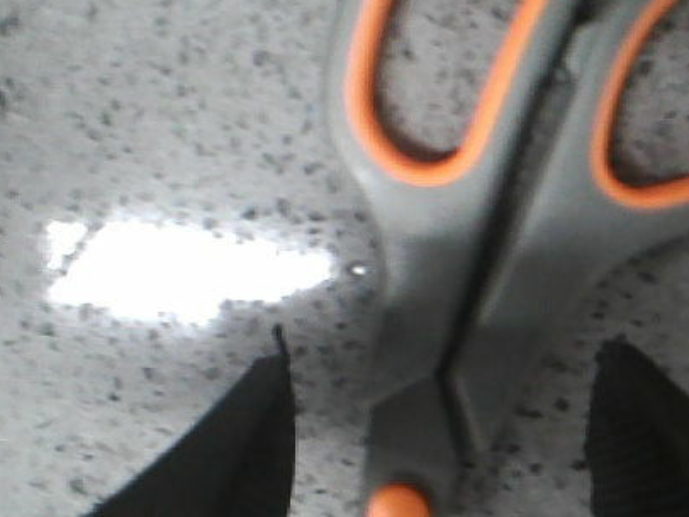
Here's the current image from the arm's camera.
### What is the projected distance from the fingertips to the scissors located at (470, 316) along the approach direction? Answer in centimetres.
1.8 centimetres or so.

